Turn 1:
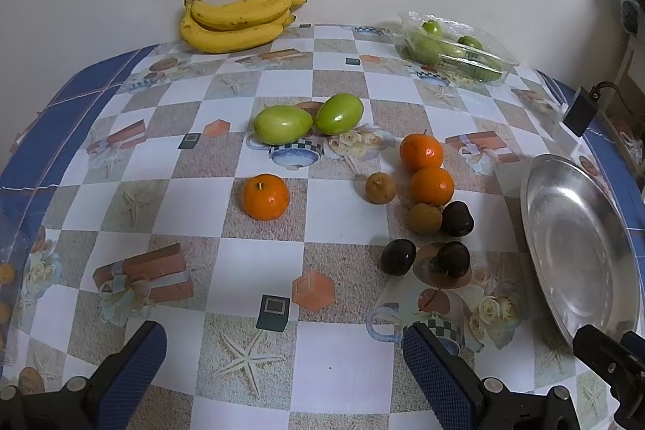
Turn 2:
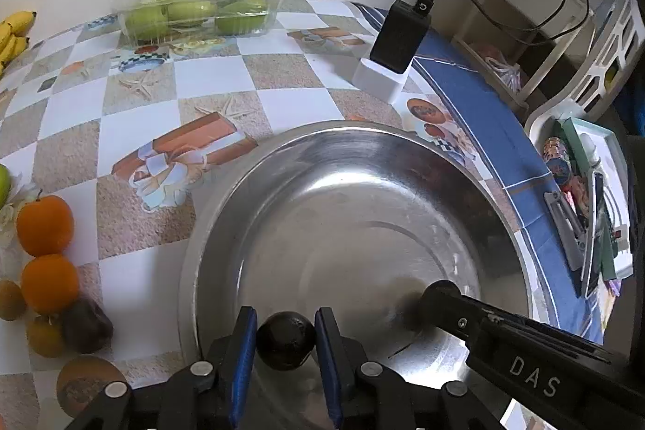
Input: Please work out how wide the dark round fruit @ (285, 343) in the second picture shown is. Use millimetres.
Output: Close to 24 millimeters.
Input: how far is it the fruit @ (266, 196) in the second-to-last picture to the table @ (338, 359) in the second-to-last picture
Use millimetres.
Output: About 122 millimeters apart.
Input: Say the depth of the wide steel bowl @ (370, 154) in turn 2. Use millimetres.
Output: 184 millimeters from the camera.
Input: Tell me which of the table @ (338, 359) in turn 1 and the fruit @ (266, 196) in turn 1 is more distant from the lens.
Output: The fruit, it's more distant.
